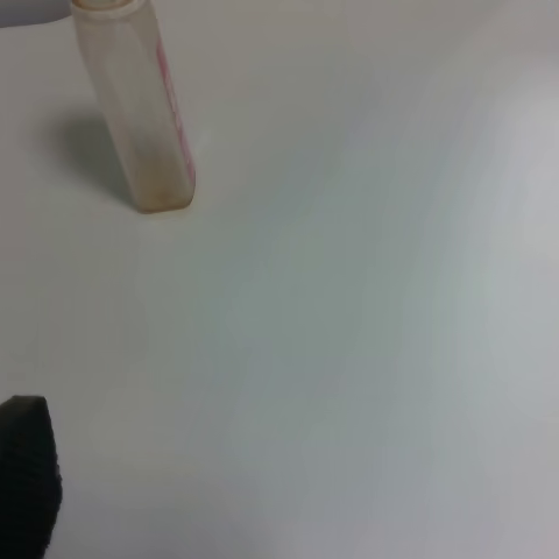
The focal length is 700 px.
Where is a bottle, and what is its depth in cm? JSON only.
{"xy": [139, 107], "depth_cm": 39.4}
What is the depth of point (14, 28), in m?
0.609
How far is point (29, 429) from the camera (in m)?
0.109
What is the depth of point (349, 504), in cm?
34.0
